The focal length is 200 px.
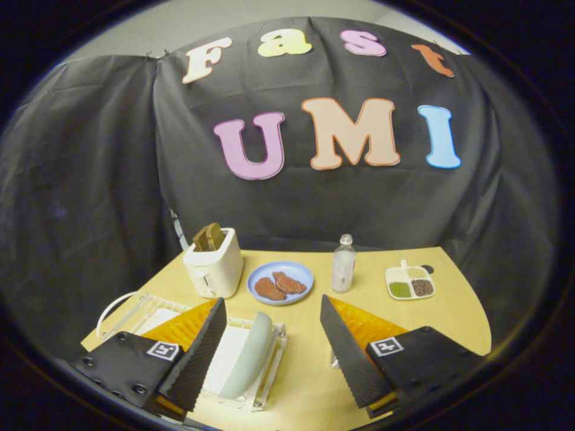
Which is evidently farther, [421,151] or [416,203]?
[416,203]

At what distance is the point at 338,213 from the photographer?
0.80 meters

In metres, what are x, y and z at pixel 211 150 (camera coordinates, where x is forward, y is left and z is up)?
(0.805, 0.341, 0.345)

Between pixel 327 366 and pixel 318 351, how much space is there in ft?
0.17

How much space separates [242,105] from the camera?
694 mm

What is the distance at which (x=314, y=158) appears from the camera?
73.3 cm

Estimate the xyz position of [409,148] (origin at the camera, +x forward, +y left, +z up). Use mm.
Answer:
(618, -484, 304)

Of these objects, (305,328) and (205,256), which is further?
(205,256)

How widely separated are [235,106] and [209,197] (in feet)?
1.69

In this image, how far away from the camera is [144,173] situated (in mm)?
735

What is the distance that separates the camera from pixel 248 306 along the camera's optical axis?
496 millimetres

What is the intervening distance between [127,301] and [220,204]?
2.169ft

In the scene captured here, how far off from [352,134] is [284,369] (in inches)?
33.64

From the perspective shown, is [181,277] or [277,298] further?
[181,277]

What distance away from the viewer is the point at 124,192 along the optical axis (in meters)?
0.63

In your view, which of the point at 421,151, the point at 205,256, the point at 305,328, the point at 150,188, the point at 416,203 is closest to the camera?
the point at 305,328

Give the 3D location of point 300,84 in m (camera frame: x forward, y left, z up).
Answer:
(0.615, -0.062, 0.607)

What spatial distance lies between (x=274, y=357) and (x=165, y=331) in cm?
37.5

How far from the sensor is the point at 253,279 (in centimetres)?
59.4

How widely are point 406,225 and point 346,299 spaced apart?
0.46m

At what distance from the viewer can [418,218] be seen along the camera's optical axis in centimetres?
69.2

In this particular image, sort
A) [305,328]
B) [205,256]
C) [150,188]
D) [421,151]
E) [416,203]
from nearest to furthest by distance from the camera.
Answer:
[305,328]
[205,256]
[421,151]
[416,203]
[150,188]

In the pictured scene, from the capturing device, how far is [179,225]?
0.97 m
